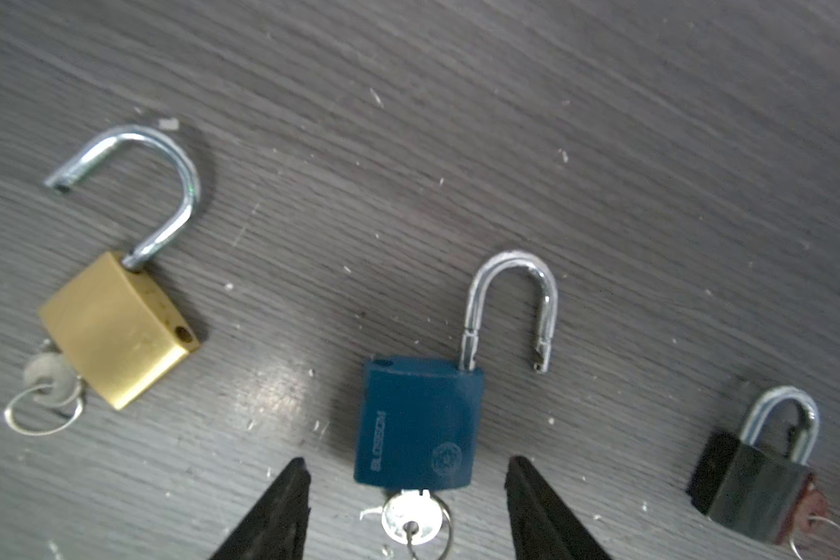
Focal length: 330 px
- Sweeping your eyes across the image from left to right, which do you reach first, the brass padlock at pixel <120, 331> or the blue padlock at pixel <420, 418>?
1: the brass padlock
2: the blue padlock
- 1
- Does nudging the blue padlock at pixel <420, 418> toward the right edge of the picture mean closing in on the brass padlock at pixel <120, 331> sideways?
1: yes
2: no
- 2
